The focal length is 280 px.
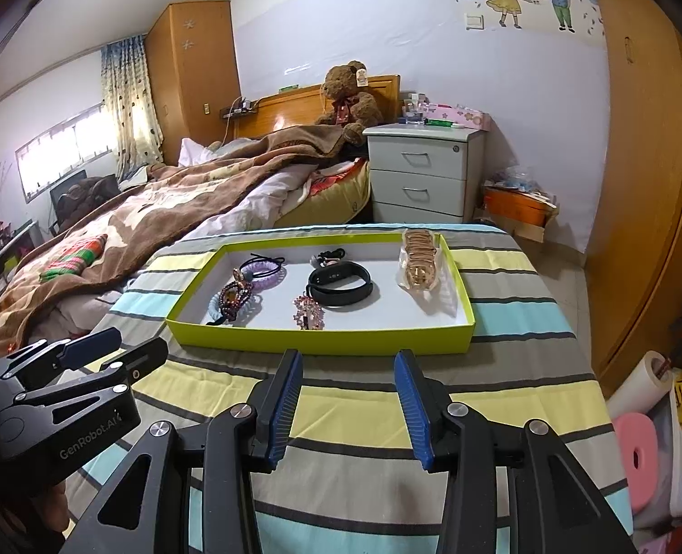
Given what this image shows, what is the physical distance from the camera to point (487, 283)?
27.6cm

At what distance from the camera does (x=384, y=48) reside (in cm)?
112.6

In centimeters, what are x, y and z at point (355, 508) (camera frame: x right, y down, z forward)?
(0.8, 13.6, 12.3)

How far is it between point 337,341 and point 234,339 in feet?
0.298

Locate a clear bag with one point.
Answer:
(419, 259)

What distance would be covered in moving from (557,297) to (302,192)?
3.568 feet

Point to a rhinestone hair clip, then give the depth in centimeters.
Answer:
(309, 316), 25.5 centimeters

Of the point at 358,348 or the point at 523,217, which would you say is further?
the point at 523,217

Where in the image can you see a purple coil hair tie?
(265, 271)

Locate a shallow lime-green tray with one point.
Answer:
[321,343]

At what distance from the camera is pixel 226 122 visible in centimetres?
191.1

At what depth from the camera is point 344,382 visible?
20.2 centimetres

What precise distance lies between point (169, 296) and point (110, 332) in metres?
0.182

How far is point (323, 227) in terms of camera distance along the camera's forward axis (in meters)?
0.425

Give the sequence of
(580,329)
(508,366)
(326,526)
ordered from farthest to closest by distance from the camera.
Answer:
(580,329), (508,366), (326,526)

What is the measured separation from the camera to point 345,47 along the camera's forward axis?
1241mm

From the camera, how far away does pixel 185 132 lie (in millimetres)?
1733

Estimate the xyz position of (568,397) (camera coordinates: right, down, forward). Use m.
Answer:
(0.178, 0.093, 0.150)

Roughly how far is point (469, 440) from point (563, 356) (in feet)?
0.668

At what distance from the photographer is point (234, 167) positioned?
1.116 metres

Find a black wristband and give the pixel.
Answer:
[342, 284]

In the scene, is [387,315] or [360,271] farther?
[360,271]
